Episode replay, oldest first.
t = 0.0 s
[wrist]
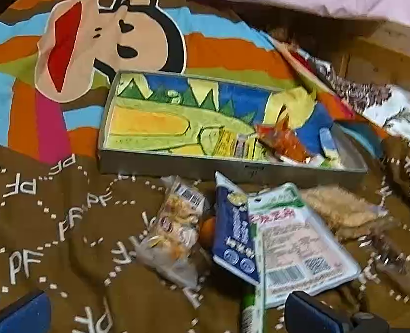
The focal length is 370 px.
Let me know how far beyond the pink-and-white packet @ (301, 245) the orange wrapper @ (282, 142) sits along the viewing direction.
0.161 m
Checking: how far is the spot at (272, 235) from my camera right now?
0.348 m
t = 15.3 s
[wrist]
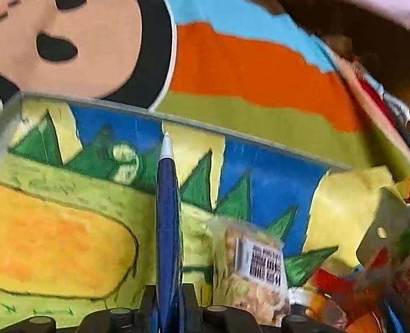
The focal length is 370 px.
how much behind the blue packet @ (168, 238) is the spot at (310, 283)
0.095 m
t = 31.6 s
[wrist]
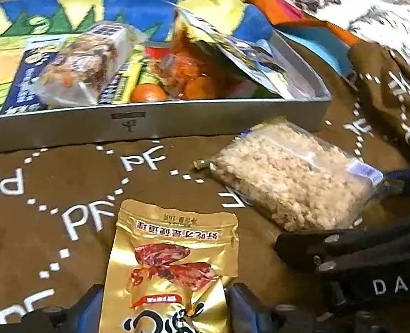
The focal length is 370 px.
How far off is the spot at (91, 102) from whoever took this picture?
0.243 m
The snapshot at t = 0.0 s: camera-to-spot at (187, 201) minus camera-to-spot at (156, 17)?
-0.386 m
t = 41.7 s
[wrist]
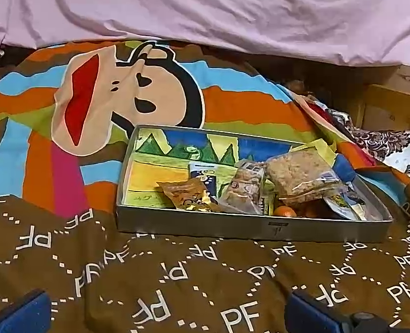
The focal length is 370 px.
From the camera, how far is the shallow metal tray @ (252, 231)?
0.410 m
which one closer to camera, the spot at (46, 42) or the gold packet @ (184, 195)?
the gold packet @ (184, 195)
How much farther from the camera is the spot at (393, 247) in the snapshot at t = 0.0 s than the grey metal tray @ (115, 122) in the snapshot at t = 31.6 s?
0.105 m
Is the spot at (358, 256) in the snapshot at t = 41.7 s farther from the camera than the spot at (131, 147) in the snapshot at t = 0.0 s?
no
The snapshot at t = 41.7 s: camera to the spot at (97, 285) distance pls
0.255 m
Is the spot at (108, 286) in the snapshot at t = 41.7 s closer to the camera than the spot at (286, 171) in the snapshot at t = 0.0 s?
yes
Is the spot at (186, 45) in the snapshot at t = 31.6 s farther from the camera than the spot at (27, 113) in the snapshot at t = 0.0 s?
no
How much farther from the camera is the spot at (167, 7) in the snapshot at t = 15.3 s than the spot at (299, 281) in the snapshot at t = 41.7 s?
0.052 m
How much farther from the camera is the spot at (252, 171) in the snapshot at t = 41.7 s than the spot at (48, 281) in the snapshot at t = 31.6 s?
0.334 m
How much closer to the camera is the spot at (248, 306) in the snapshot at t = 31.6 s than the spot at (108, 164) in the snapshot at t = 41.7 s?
0.377 m
